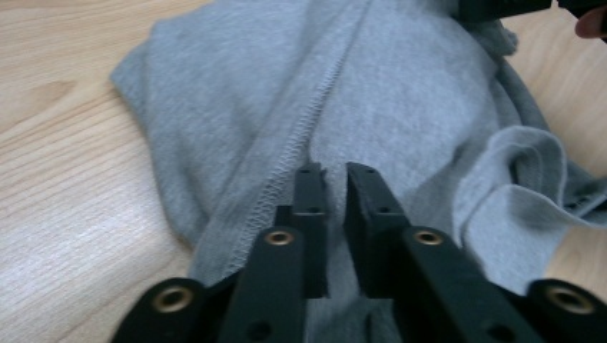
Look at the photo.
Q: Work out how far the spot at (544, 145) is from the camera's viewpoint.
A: Around 0.157 m.
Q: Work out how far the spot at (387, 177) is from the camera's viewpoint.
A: Around 0.110 m.
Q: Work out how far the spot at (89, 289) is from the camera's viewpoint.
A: Around 0.110 m.
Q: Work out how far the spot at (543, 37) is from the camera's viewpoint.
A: Around 0.298 m.
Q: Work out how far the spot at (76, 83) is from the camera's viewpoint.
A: Around 0.143 m.
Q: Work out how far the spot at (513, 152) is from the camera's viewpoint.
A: Around 0.160 m.
